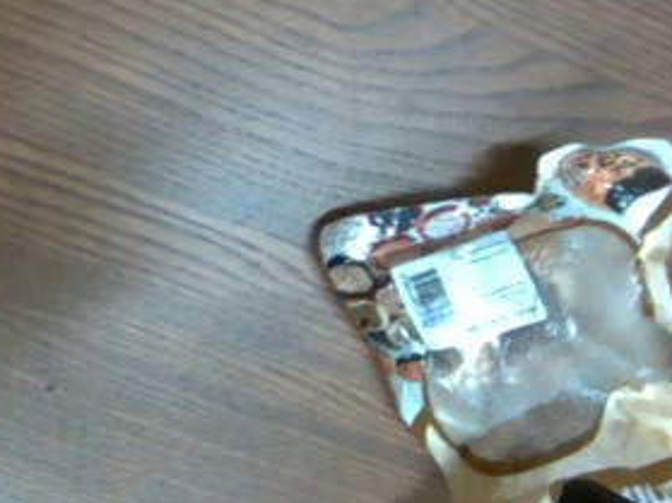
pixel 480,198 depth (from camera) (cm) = 34.7
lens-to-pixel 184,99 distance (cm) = 33.3
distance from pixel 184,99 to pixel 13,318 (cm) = 12.2
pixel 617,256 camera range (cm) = 35.7
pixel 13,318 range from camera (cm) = 32.3
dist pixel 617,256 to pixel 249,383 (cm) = 16.5
